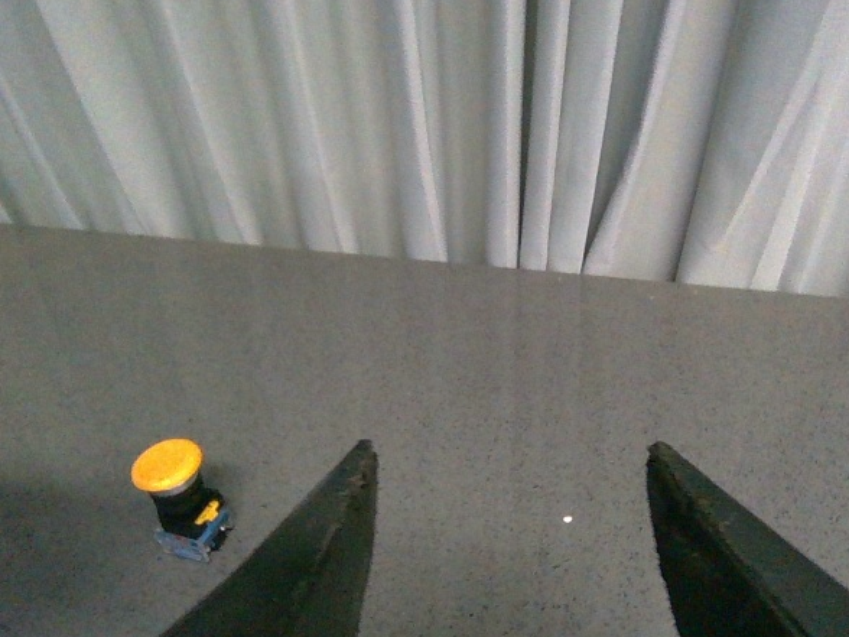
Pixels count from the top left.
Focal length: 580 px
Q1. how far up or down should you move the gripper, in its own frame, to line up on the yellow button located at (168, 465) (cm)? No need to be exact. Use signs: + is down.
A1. 16

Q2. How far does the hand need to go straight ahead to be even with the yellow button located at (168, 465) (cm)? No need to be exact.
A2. 16

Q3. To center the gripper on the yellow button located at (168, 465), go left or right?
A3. left

